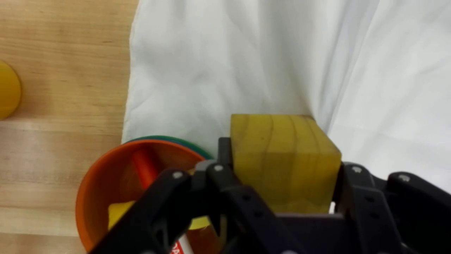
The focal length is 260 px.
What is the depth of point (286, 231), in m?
0.08
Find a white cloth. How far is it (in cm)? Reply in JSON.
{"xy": [226, 36], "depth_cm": 23.3}
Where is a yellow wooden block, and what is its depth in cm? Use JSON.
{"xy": [287, 156], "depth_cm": 13.0}
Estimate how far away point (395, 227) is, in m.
0.08
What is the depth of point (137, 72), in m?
0.23
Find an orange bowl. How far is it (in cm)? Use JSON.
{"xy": [110, 185], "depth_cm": 21.3}
